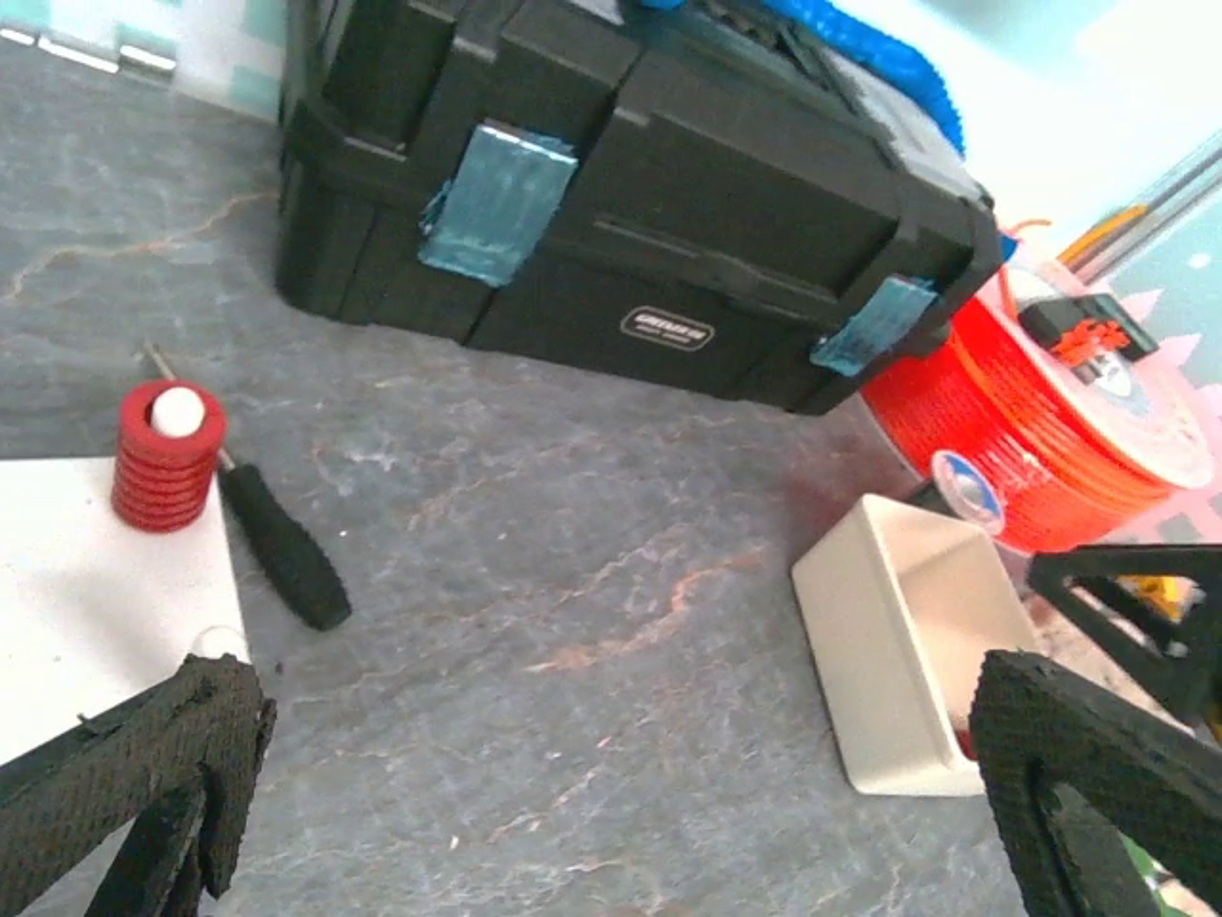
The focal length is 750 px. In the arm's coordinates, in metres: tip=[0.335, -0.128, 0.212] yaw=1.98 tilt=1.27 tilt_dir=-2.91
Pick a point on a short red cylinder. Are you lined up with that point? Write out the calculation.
Short red cylinder: at (163, 472)
Going straight down, the gripper lands: below the image
Gap right in the image ≈ -0.093 m
Gap up in the image ≈ 0.120 m
Image right, in the arm's axes = (cos(yaw), sin(yaw)) = (cos(1.98), sin(1.98)) = (-0.398, 0.917)
Image up, in the arm's axes = (-sin(yaw), cos(yaw)) = (-0.917, -0.398)
Move = gap right × image right + gap up × image up = -0.093 × (-0.398, 0.917) + 0.120 × (-0.917, -0.398) = (-0.073, -0.133) m
Goal = tip + move = (0.335, -0.128) + (-0.073, -0.133) = (0.262, -0.261) m
Length of the move = √((-0.073)² + (-0.133)²) = 0.152 m
Lined up (within 0.02 m)? 0.152 ≥ 0.02, so no
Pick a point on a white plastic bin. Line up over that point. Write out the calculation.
White plastic bin: at (923, 591)
Going straight down, the gripper lands: below the image
Gap right in the image ≈ 0.306 m
Gap up in the image ≈ 0.228 m
Image right, in the arm's axes = (cos(yaw), sin(yaw)) = (cos(1.98), sin(1.98)) = (-0.398, 0.917)
Image up, in the arm's axes = (-sin(yaw), cos(yaw)) = (-0.917, -0.398)
Move = gap right × image right + gap up × image up = 0.306 × (-0.398, 0.917) + 0.228 × (-0.917, -0.398) = (-0.331, 0.190) m
Goal = tip + move = (0.335, -0.128) + (-0.331, 0.190) = (0.004, 0.062) m
Length of the move = √((-0.331)² + 0.190²) = 0.382 m
Lined up already (within 0.02 m)? 0.382 ≥ 0.02, so no
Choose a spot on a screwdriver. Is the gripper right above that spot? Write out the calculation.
Screwdriver: at (298, 572)
Going straight down, the gripper lands: below the image
Gap right in the image ≈ -0.044 m
Gap up in the image ≈ 0.128 m
Image right, in the arm's axes = (cos(yaw), sin(yaw)) = (cos(1.98), sin(1.98)) = (-0.398, 0.917)
Image up, in the arm's axes = (-sin(yaw), cos(yaw)) = (-0.917, -0.398)
Move = gap right × image right + gap up × image up = -0.044 × (-0.398, 0.917) + 0.128 × (-0.917, -0.398) = (-0.100, -0.091) m
Goal = tip + move = (0.335, -0.128) + (-0.100, -0.091) = (0.235, -0.219) m
Length of the move = √((-0.100)² + (-0.091)²) = 0.135 m
Lined up (within 0.02 m)? 0.135 ≥ 0.02, so no
